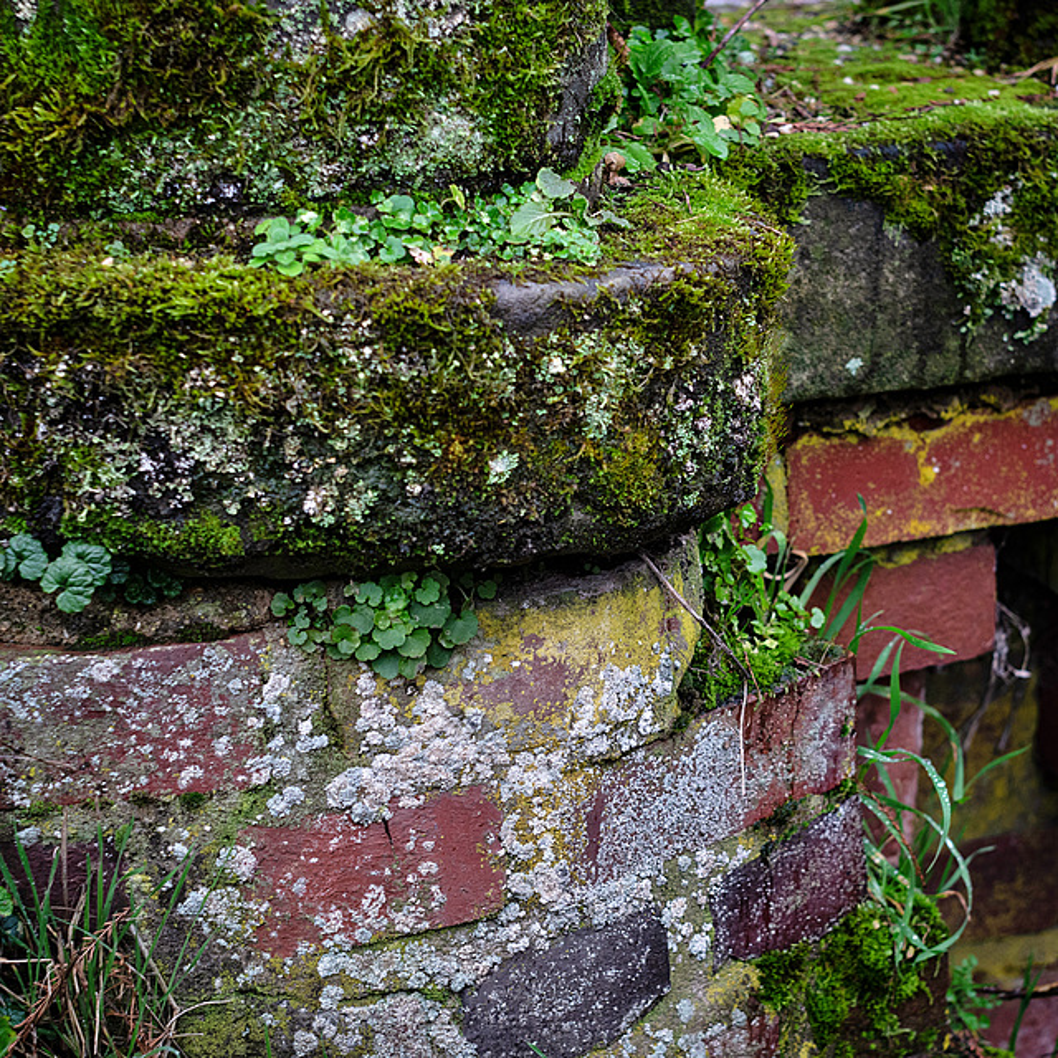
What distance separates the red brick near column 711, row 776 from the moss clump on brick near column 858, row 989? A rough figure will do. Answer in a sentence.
They're about 17 centimetres apart.

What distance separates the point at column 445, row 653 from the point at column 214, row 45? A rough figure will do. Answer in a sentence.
They're about 28 centimetres apart.

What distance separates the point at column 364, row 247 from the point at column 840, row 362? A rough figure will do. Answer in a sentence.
They're about 33 centimetres apart.

